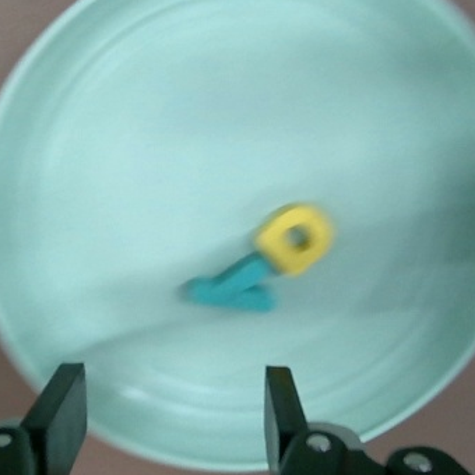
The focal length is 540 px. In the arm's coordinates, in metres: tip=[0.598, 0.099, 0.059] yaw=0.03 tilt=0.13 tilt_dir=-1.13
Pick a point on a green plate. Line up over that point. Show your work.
Green plate: at (245, 76)
Going straight down, the gripper lands at: (177, 310)
Error right in the picture ≈ 0.027 m
Error up in the picture ≈ 0.093 m
Picture right, in the arm's axes = (cos(yaw), sin(yaw)) = (cos(0.03), sin(0.03)) = (1.000, 0.030)
Picture up, in the arm's axes = (-sin(yaw), cos(yaw)) = (-0.030, 1.000)
Move = error right × picture right + error up × picture up = 0.027 × (1.000, 0.030) + 0.093 × (-0.030, 1.000) = (0.024, 0.094) m
New position = tip + move = (0.598, 0.099) + (0.024, 0.094) = (0.622, 0.193) m
Length of the move = √(0.024² + 0.094²) = 0.097 m
Already lined up (within 0.02 m)? 0.097 ≥ 0.02, so no
